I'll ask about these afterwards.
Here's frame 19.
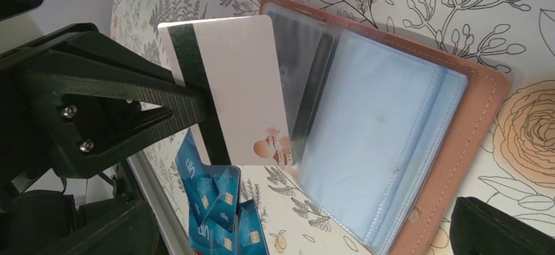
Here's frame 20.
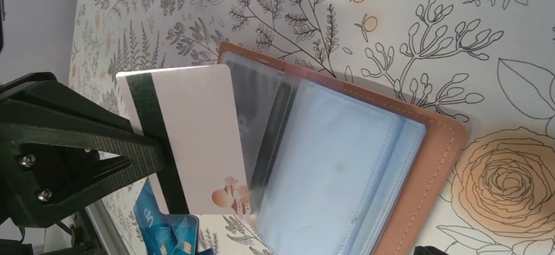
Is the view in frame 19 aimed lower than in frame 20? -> Yes.
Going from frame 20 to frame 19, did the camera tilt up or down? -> Down.
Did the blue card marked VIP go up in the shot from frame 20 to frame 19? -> Yes.
